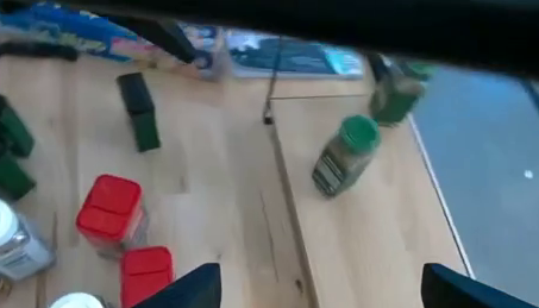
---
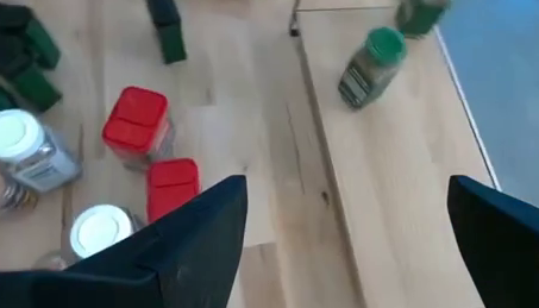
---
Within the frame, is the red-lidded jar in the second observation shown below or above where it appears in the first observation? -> Above
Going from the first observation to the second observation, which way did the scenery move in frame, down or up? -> Up
